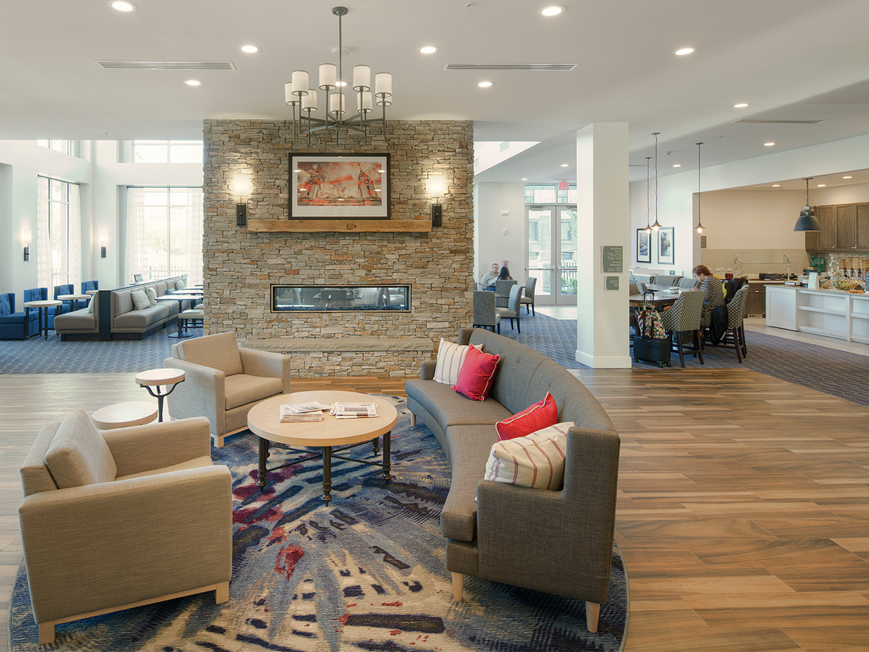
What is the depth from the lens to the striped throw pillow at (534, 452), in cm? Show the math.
Edges: (487, 458), (565, 458)
Actual size parallel to the image plane ≈ 32.3 cm
Size in the image = 565 - 487 = 78 px
Focal length ≈ 560 px
Distance from the camera = focal length · actual size / size in the image = 560 · 32.3 / 78 = 231.9 cm
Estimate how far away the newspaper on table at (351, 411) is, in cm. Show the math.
Edges: (330, 411), (377, 411)
Actual size parallel to the image plane ≈ 31.0 cm
Size in the image = 377 - 330 = 47 px
Distance from the camera = focal length · actual size / size in the image = 560 · 31.0 / 47 = 369.4 cm
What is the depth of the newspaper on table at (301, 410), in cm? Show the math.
Edges: (278, 410), (330, 408)
Actual size parallel to the image plane ≈ 33.5 cm
Size in the image = √((330 - 278)² + (410 - 408)²) = 52 px
Distance from the camera = focal length · actual size / size in the image = 560 · 33.5 / 52 = 360.8 cm
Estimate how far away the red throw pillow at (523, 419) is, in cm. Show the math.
Edges: (497, 441), (556, 405)
Actual size parallel to the image plane ≈ 33.9 cm
Size in the image = √((556 - 497)² + (441 - 405)²) = 69 px
Distance from the camera = focal length · actual size / size in the image = 560 · 33.9 / 69 = 275.1 cm
